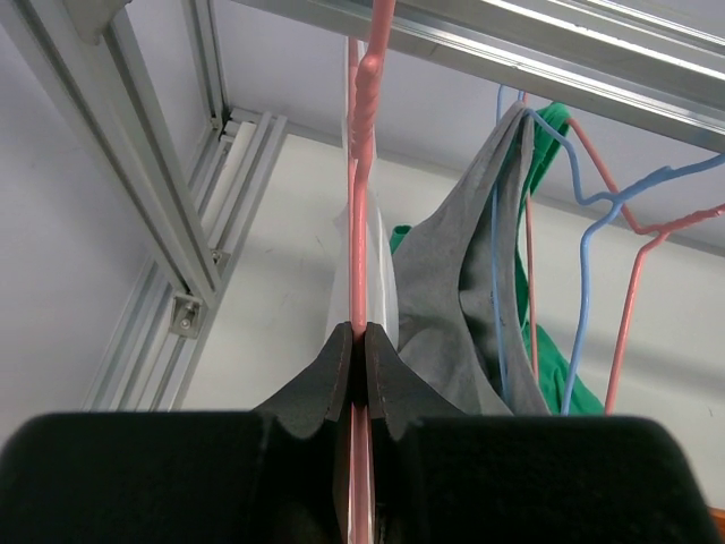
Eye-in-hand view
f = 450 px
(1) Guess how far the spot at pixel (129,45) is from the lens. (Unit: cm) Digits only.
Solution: 23.0
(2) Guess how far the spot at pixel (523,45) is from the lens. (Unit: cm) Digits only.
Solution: 16.1
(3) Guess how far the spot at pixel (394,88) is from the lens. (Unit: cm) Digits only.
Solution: 63.9
